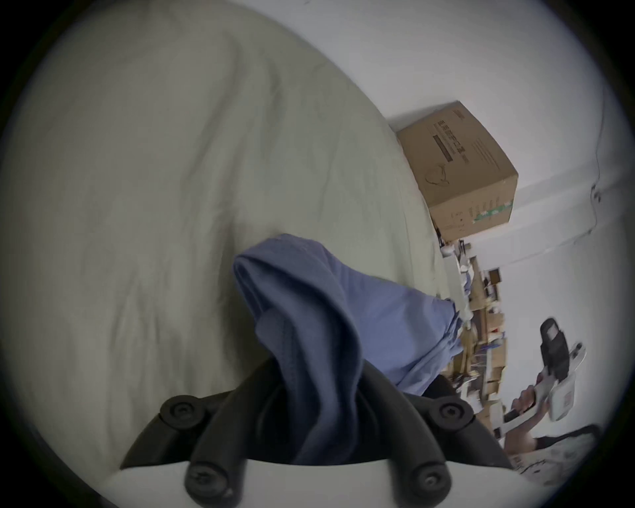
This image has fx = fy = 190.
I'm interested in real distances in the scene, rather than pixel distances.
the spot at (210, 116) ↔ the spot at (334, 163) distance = 15.0 cm
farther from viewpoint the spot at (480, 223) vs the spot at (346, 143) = The spot at (480, 223)
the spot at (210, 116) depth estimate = 10.4 cm
